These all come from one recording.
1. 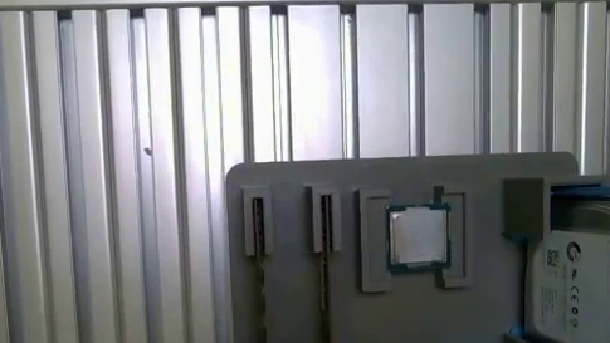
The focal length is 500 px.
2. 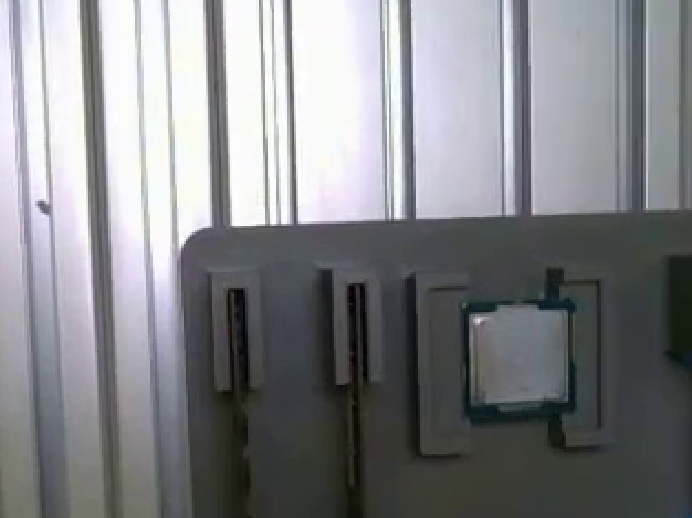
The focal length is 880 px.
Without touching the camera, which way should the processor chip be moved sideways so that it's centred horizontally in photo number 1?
left

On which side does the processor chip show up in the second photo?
right

